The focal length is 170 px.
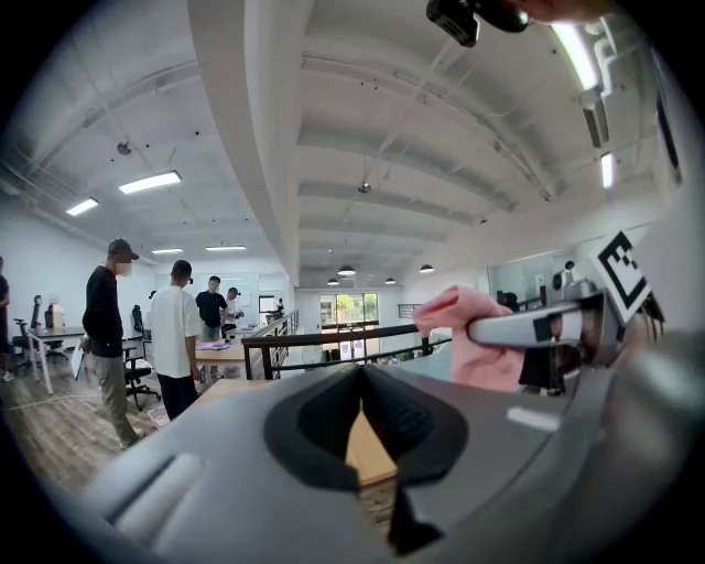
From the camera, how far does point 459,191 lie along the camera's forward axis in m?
3.73

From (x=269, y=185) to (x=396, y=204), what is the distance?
12.306 ft

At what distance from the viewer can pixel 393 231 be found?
587.5 centimetres

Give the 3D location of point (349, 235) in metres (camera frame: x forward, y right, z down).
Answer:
(6.045, -0.299, -1.742)

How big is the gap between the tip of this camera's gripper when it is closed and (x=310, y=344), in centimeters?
125.8

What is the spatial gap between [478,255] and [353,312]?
225.53 inches

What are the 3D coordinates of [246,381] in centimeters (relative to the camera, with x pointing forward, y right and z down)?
(88.6, -74.0, 66.4)

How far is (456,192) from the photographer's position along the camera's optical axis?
3789 mm

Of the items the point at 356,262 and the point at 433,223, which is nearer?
the point at 433,223

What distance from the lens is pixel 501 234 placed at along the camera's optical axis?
4694 mm

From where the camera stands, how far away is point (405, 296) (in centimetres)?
797.7

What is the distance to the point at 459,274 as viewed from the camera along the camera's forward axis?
6.34 meters

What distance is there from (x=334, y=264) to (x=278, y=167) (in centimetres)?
604.0

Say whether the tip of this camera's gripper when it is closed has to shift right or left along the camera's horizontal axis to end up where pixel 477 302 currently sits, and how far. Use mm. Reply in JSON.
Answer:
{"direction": "right", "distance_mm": 107}

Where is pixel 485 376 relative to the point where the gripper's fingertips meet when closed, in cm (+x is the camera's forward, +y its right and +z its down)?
(2.9, 12.9, 4.8)

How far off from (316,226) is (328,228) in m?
0.40

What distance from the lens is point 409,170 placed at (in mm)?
3102

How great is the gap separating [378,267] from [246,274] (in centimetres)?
554.4

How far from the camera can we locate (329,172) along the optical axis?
3104mm

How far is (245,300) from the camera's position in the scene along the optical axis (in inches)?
205.10

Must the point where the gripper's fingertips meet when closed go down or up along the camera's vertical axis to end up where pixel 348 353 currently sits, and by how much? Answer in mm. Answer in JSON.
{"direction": "down", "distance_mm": 3812}

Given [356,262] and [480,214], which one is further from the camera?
[356,262]

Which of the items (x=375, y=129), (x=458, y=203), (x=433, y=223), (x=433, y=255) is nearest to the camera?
(x=375, y=129)

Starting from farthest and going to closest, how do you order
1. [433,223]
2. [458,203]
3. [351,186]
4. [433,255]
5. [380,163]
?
[433,255]
[433,223]
[458,203]
[351,186]
[380,163]

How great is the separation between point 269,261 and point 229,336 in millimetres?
3512

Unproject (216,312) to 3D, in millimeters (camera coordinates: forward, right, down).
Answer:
(2374, -2468, 532)

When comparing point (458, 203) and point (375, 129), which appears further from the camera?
point (458, 203)
